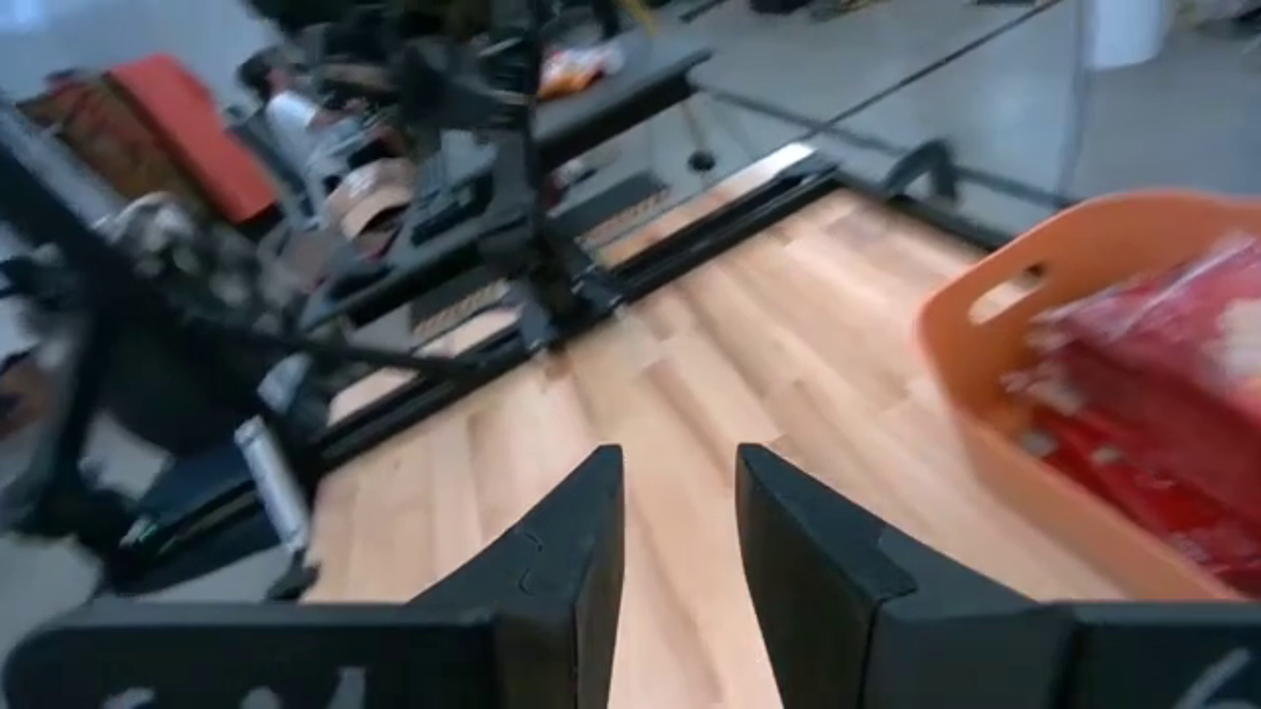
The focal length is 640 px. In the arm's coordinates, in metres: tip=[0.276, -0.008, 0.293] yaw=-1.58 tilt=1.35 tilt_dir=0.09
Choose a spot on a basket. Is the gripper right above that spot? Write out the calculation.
Basket: at (1135, 233)
Going straight down, the gripper lands: below the picture
Offset right in the picture ≈ 0.247 m
Offset up in the picture ≈ 0.289 m
Picture right, in the arm's axes = (cos(yaw), sin(yaw)) = (cos(-1.58), sin(-1.58)) = (-0.009, -1.000)
Picture up, in the arm's axes = (-sin(yaw), cos(yaw)) = (1.000, -0.009)
Move = offset right × picture right + offset up × picture up = 0.247 × (-0.009, -1.000) + 0.289 × (1.000, -0.009) = (0.287, -0.250) m
Target = tip + move = (0.276, -0.008) + (0.287, -0.250) = (0.563, -0.258) m
Distance to move = √(0.287² + (-0.250)²) = 0.381 m
Lined up (within 0.02 m)? 0.381 ≥ 0.02, so no
